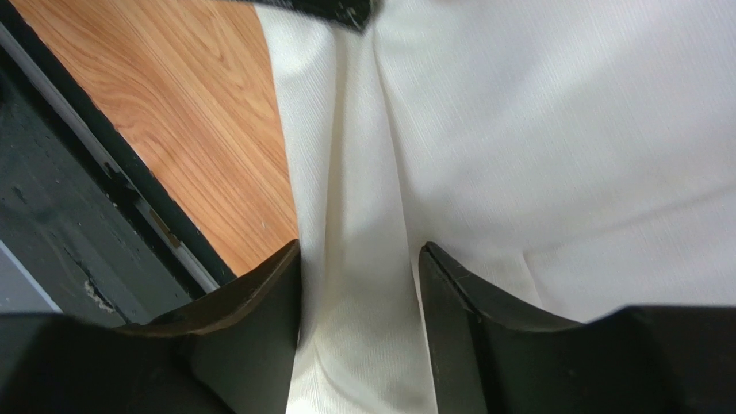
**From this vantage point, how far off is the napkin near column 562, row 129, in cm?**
12.1 centimetres, roughly.

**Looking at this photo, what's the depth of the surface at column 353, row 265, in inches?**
Looks like 5.6 inches.

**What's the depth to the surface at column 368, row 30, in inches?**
That's 5.0 inches.

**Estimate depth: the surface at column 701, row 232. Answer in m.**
Maybe 0.120 metres.

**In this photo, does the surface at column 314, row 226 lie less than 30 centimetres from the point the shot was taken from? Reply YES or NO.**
YES

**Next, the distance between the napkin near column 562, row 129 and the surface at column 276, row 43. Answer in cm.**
It comes to 10.3 centimetres.

